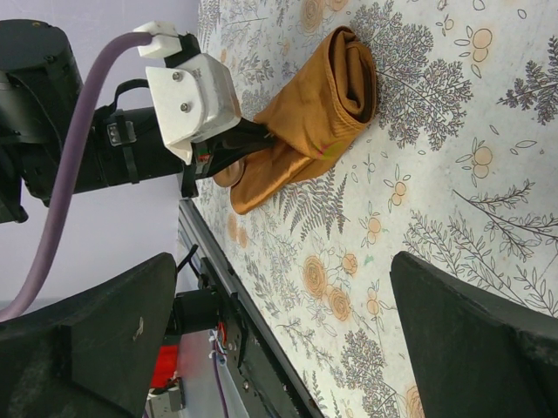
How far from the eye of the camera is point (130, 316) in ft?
0.347

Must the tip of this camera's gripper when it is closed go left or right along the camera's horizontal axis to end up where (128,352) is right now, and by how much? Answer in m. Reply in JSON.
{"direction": "left", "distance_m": 0.043}

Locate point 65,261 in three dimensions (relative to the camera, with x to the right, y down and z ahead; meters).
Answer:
(-0.434, 0.107, 0.769)

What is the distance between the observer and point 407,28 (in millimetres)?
234

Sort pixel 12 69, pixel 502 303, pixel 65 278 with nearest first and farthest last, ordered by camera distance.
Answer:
pixel 502 303 → pixel 12 69 → pixel 65 278

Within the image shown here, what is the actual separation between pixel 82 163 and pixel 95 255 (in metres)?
0.589

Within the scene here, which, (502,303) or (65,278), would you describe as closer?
(502,303)

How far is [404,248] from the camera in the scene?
0.245 meters

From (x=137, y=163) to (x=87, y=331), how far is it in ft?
0.729

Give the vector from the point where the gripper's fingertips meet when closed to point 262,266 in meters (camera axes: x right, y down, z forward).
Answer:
(-0.021, 0.049, 0.299)

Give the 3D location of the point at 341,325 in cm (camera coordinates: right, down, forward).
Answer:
(5.2, 9.7, 31.3)

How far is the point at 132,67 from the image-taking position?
664 millimetres

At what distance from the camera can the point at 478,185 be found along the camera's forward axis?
19.6cm

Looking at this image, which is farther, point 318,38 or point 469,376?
point 318,38

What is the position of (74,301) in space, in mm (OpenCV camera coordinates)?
(-51, 23, 95)

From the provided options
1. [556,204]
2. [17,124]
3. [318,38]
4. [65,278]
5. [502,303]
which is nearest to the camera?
[502,303]

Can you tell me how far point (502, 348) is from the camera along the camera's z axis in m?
0.072

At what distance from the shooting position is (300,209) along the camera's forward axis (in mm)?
363

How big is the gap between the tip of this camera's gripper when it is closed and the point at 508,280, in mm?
119

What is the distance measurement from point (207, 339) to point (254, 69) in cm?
47.8

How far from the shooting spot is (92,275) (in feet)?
2.649

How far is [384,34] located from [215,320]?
0.457m

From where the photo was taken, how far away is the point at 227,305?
1.796 feet

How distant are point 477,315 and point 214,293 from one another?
0.528 m

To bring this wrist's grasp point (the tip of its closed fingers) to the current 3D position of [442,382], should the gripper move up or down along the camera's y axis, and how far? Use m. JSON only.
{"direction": "down", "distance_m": 0.027}

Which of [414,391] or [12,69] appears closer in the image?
[12,69]

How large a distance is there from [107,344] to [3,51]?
0.199m
